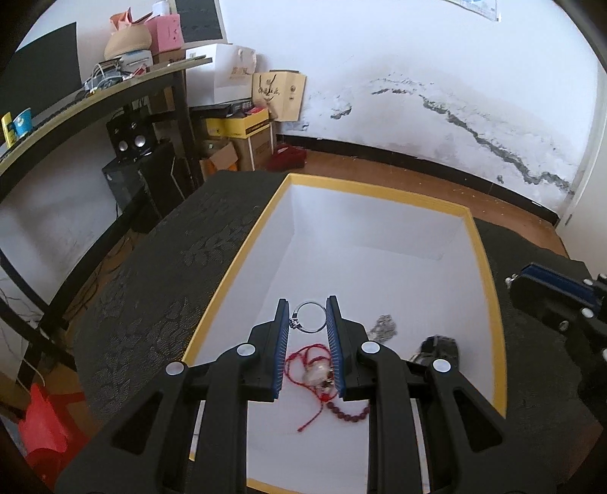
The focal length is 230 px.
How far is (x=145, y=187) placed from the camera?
766 millimetres

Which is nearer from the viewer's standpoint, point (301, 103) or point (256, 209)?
point (256, 209)

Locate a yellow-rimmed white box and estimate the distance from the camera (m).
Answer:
[489, 304], 0.163 m

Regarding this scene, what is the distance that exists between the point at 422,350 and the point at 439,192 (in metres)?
1.36

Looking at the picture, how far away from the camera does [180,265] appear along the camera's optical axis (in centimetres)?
32.5

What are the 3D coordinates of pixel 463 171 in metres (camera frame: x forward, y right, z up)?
(1.274, 1.098, 0.514)

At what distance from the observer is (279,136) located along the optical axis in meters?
1.60

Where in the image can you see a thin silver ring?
(308, 319)

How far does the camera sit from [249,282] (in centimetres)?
22.8

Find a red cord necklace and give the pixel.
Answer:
(300, 361)

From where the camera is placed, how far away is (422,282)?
29.7 cm

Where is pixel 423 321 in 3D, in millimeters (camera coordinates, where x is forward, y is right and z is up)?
(257, 151, -94)

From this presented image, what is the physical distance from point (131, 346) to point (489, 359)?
40.6 cm

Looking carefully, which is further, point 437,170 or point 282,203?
point 437,170

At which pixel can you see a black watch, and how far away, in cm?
(436, 348), 18.2 cm

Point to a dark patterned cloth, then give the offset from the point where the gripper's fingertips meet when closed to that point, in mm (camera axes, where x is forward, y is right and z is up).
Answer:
(152, 304), offset (146, -219, -49)

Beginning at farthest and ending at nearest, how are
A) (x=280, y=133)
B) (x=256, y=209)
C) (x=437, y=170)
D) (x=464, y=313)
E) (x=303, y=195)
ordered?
(x=280, y=133) → (x=437, y=170) → (x=256, y=209) → (x=303, y=195) → (x=464, y=313)

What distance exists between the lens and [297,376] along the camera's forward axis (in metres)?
0.22

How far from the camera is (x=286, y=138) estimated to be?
1591 millimetres

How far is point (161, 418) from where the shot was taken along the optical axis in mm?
42

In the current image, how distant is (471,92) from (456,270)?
1.43 meters

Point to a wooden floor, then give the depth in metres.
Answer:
[417, 179], 1.362 metres

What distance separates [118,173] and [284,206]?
936mm
